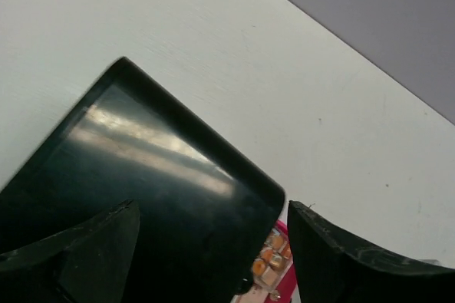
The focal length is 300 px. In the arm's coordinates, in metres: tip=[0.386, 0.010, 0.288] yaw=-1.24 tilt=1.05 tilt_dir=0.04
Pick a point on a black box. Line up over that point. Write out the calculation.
Black box: pixel (175, 224)
Where the gripper would land: (163, 205)
Offset right in the picture ≈ 0.009 m
Offset up in the picture ≈ -0.015 m
Picture right, in the arm's axes = (cos(yaw), sin(yaw)) = (cos(-1.24), sin(-1.24)) = (0.325, -0.946)
Picture up, in the arm's axes = (-sin(yaw), cos(yaw)) = (0.946, 0.325)
Move = offset right × picture right + offset up × picture up = 0.009 × (0.325, -0.946) + (-0.015) × (0.946, 0.325) = (-0.011, -0.013) m
New position = tip + move = (0.386, 0.010) + (-0.011, -0.013) = (0.375, -0.003) m
Distance to move = √((-0.011)² + (-0.013)²) = 0.017 m
Already lined up (within 0.02 m)? 0.017 < 0.02, so yes
